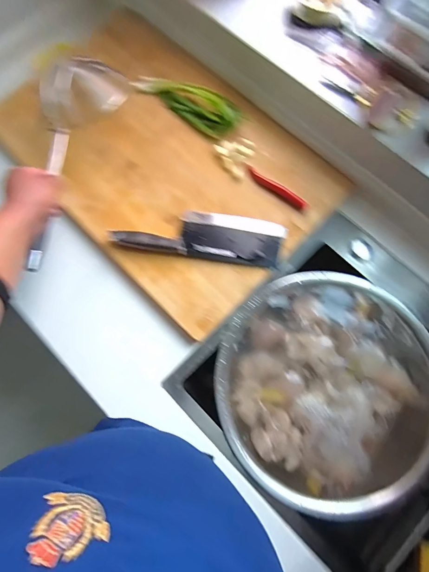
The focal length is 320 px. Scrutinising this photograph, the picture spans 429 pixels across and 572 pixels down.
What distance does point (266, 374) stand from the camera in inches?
22.51

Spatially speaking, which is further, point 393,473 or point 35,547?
point 393,473

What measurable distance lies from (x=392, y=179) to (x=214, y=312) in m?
0.403

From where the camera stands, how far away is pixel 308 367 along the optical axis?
21.73 inches

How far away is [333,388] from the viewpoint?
54.1 cm

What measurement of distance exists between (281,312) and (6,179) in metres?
0.476

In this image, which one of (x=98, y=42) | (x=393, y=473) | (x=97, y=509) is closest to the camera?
(x=97, y=509)

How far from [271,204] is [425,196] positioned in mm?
264

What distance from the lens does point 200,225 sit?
571mm

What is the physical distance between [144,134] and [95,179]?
13.6cm

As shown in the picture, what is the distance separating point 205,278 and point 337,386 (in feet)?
0.954

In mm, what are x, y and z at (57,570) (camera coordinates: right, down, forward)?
(-80, 145, 162)

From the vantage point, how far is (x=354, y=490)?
0.495 m

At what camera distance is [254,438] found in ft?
1.735

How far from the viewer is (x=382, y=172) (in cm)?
57.8

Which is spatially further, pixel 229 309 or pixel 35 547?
pixel 229 309

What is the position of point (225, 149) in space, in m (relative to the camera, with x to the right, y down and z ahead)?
(0.021, -0.256, 0.596)

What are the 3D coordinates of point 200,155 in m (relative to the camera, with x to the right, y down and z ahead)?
(-0.027, -0.246, 0.601)

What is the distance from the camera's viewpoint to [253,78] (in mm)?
707

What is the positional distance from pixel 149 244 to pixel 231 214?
162 millimetres

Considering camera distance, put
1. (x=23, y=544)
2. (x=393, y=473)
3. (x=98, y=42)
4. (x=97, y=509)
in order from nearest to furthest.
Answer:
1. (x=23, y=544)
2. (x=97, y=509)
3. (x=393, y=473)
4. (x=98, y=42)

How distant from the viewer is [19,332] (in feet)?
1.978

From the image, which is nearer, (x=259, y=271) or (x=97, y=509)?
(x=97, y=509)
